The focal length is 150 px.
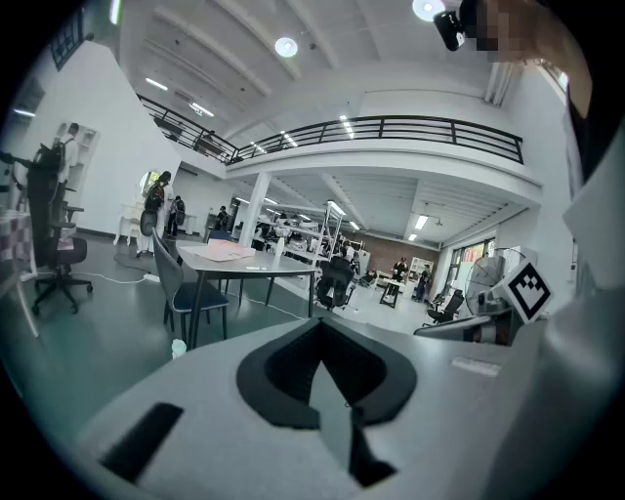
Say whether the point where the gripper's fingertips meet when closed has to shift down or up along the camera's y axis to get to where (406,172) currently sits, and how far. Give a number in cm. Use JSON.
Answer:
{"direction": "up", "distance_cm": 110.6}

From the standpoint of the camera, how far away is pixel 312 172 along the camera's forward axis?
270.1 cm

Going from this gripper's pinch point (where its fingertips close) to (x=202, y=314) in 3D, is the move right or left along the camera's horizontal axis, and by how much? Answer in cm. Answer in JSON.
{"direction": "left", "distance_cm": 108.5}

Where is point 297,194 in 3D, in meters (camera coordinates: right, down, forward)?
(-0.620, -1.820, 4.851)

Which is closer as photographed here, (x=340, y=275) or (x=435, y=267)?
(x=340, y=275)

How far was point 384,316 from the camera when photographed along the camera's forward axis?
2.845 meters

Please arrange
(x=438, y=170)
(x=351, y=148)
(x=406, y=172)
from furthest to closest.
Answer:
(x=351, y=148), (x=406, y=172), (x=438, y=170)

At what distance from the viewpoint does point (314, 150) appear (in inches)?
94.04

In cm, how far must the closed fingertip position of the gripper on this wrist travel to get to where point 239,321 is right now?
157.0

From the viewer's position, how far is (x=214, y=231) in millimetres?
1568

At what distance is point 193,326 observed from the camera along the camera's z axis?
539 mm

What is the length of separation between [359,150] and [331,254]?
6.163 ft

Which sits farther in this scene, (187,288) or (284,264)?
(284,264)

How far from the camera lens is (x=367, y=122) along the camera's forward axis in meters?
2.241

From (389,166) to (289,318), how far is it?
2400 millimetres

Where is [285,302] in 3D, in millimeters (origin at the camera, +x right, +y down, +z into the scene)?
(-440, 803, 2078)

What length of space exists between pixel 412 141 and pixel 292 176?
2.949m

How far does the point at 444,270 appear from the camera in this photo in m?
4.600

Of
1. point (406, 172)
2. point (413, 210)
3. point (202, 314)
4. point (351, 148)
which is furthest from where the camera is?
point (413, 210)

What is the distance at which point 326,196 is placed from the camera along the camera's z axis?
4602mm

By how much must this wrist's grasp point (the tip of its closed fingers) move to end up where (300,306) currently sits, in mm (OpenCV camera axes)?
(-232, 803, 1964)

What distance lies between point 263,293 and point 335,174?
9.169 feet

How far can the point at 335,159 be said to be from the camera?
2.250 meters

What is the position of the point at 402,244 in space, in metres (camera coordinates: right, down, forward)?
(3.311, -0.126, 5.126)

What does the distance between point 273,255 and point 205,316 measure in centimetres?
92.1

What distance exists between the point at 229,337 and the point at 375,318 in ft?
8.493

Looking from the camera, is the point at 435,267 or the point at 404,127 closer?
the point at 404,127
